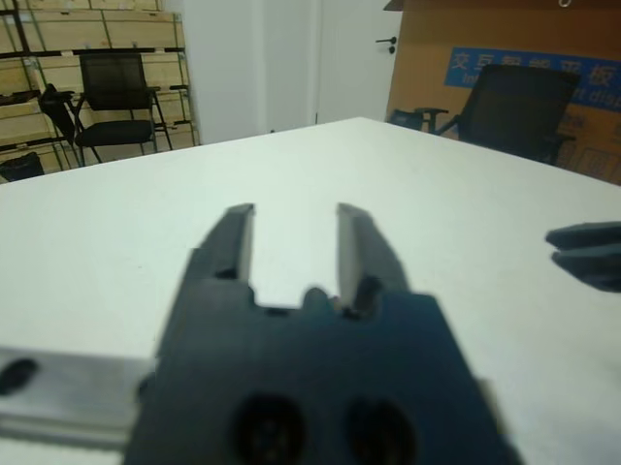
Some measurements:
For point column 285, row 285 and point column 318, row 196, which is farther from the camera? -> point column 318, row 196
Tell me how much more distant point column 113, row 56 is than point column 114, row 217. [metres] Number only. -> 1.709
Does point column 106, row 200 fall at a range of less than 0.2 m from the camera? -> no
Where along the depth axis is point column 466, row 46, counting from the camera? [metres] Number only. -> 1.335
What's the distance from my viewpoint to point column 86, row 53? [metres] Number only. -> 2.038
